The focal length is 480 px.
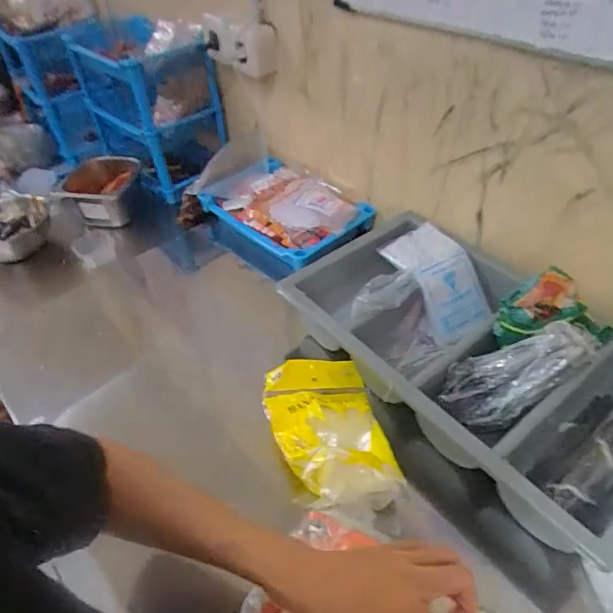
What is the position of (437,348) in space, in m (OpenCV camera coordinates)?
(0.193, 0.062, 0.707)

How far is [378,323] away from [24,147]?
41.07 inches

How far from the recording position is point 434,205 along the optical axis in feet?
2.70

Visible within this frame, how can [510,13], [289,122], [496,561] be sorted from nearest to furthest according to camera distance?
[496,561] → [510,13] → [289,122]

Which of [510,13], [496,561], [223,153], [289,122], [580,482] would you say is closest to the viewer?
[580,482]

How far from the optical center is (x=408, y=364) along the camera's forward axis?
2.312 ft

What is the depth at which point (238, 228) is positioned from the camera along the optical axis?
2.993ft

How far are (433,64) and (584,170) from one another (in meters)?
0.24

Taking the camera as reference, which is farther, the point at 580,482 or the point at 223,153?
the point at 223,153

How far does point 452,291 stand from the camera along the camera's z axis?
2.336 feet

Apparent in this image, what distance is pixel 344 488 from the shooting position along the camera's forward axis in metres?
0.52

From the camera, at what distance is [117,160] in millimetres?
1072

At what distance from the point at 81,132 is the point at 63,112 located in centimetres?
5.5

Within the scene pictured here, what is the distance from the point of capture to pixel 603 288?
0.68 m

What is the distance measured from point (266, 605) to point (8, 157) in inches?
49.03

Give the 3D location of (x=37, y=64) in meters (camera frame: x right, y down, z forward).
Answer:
(-0.582, -0.524, 1.038)

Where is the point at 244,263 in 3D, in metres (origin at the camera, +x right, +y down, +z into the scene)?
(-0.126, -0.088, 0.976)

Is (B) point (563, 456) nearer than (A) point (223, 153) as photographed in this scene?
Yes

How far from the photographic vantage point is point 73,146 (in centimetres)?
119.3

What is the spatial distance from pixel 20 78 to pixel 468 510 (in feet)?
4.10

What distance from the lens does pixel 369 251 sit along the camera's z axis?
75.5cm

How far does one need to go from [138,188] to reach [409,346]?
731 mm

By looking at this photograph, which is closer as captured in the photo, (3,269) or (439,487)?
(439,487)
